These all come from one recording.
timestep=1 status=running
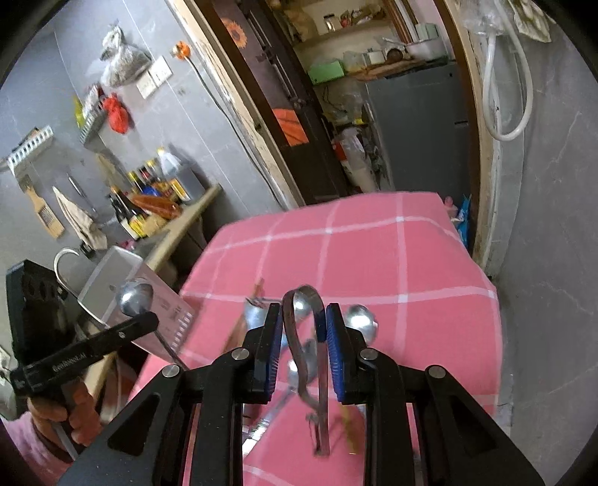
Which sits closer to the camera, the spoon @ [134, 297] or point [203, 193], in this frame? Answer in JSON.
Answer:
{"result": "spoon @ [134, 297]"}
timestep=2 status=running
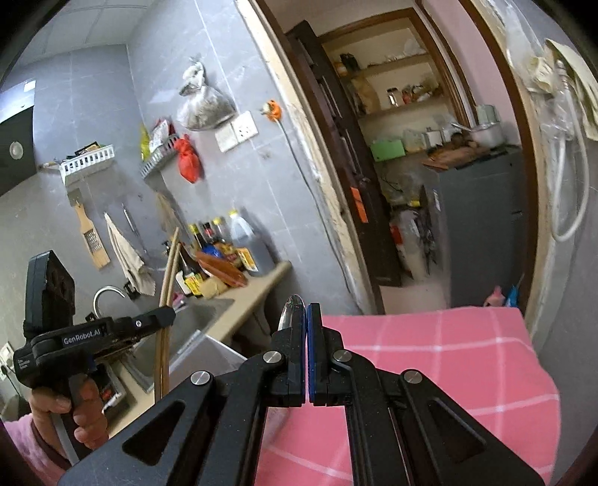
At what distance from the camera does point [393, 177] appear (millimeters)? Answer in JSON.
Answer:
{"result_mm": 1734}
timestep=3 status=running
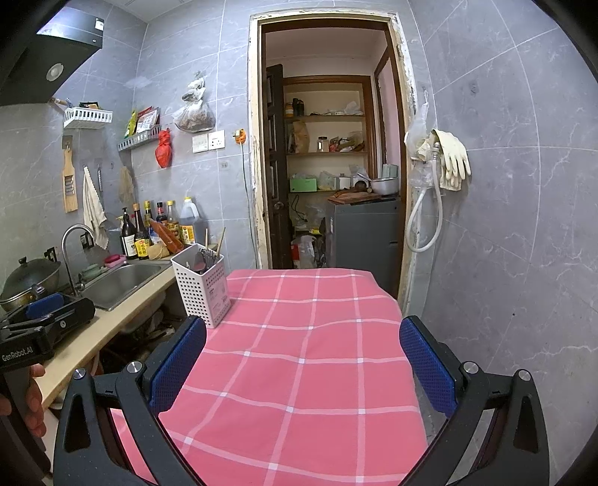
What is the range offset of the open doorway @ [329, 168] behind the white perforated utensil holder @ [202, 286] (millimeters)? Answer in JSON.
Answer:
{"result_mm": 1764}
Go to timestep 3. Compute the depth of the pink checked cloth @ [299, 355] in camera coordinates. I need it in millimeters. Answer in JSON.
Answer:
{"result_mm": 381}
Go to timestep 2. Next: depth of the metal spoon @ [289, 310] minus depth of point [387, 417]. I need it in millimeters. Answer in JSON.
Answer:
{"result_mm": 66}
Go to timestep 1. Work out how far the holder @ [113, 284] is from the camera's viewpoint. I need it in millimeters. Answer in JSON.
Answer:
{"result_mm": 274}
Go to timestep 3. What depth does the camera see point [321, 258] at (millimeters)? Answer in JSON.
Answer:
{"result_mm": 2056}
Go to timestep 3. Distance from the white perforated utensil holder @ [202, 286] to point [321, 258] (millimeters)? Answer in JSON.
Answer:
{"result_mm": 1669}
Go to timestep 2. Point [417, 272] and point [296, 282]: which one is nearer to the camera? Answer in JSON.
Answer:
{"result": "point [296, 282]"}
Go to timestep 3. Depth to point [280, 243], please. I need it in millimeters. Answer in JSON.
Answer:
{"result_mm": 1862}
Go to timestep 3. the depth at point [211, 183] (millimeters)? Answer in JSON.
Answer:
{"result_mm": 988}
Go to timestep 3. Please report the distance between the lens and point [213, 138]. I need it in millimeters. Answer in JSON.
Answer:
{"result_mm": 910}
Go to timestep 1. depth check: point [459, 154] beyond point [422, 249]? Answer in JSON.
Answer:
{"result": true}
